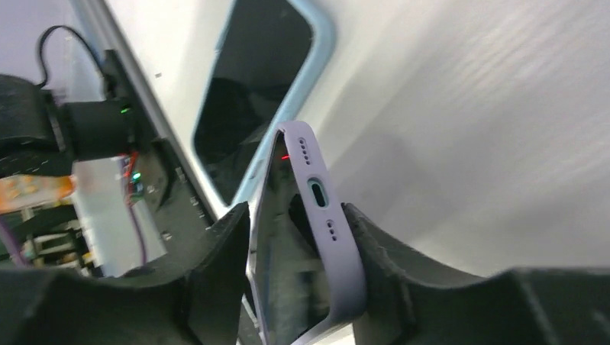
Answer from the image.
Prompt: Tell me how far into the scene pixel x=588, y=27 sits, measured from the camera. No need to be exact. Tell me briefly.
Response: Somewhere near 0.10 m.

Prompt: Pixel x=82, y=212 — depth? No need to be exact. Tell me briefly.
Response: Estimated at 0.73 m.

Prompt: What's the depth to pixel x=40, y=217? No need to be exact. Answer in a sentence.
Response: Pixel x=40, y=217 sits about 2.39 m away.

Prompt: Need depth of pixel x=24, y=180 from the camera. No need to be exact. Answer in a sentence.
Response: It's 0.64 m away.

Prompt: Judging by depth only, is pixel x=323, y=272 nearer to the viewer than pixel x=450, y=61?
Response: yes

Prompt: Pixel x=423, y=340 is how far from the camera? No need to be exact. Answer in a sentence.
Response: It's roughly 0.06 m from the lens.

